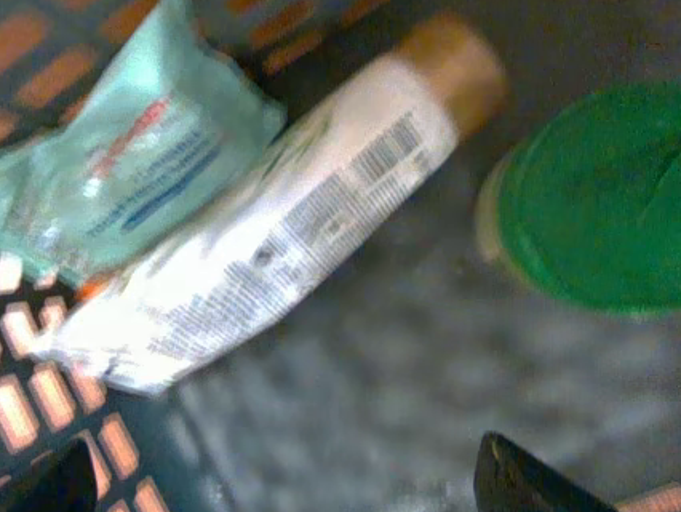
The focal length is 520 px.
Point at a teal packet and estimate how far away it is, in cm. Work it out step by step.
Pixel: (75, 197)
Endpoints: (19, 256), (229, 59)
Apparent span = sqrt((229 - 19)**2 + (256 - 59)**2) = 288 px
Physical span ~ 11.0 cm
Distance from the camera = focal length * physical span / apparent span = 520 * 11.0 / 288 = 19.9 cm
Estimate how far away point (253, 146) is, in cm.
21.3
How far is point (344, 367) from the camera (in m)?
0.250
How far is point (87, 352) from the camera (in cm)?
21.8
